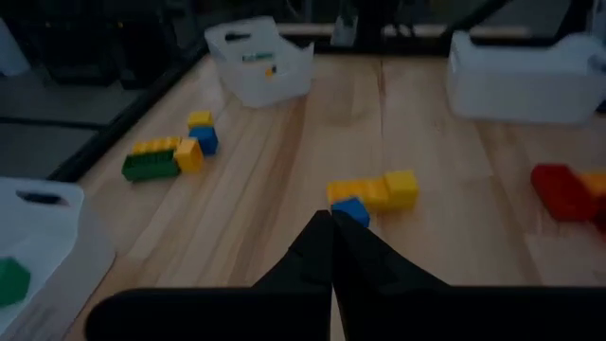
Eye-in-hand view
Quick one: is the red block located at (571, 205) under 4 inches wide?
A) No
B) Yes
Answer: B
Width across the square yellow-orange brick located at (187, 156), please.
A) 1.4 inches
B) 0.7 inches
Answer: A
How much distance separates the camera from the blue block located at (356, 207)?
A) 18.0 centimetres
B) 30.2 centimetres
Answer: B
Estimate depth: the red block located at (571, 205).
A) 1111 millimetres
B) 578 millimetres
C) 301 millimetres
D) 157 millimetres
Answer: C
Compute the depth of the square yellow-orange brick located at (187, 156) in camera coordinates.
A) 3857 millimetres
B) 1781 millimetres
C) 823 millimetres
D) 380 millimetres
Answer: D
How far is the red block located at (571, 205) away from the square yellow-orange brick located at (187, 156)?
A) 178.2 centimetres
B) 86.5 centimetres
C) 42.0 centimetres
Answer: C
